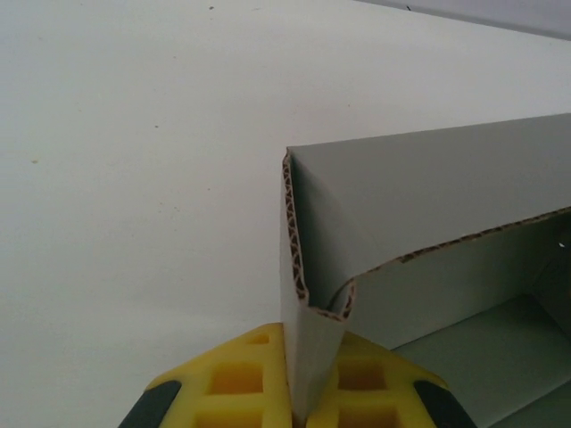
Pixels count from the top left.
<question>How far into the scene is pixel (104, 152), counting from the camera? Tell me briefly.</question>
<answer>About 24.8 centimetres.</answer>
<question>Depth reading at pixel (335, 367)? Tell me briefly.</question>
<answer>It's about 6.9 centimetres away.</answer>
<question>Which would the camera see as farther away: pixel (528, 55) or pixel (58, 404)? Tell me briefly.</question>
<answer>Farther: pixel (528, 55)</answer>
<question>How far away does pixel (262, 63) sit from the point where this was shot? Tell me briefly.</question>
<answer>Roughly 31.5 centimetres.</answer>
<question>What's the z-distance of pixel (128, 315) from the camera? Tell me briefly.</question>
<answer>Around 20.9 centimetres.</answer>
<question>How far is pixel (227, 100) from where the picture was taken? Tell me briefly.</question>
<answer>Approximately 29.0 centimetres.</answer>
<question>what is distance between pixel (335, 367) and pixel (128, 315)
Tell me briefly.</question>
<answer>It's about 17.6 centimetres.</answer>
